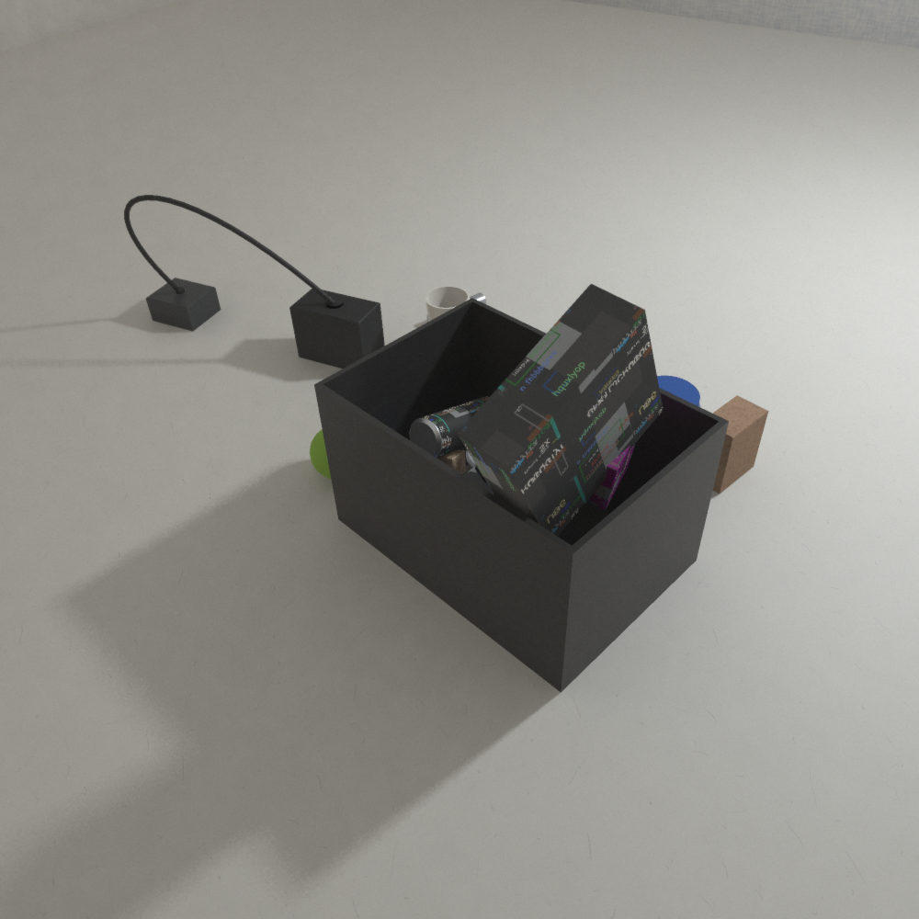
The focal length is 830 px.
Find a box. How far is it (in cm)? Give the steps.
Location: (568, 410)
Edge pixels: (497, 496), (646, 318)
Size in pixels = √((646 − 497)² + (496 − 318)²) = 232 px
Real size ≈ 21.7 cm
Depth = focal length × real size ÷ size in pixels = 830 × 21.7 ÷ 232 = 77.6 cm
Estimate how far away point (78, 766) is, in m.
0.847
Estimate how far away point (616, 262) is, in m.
1.601
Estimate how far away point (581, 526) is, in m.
1.074
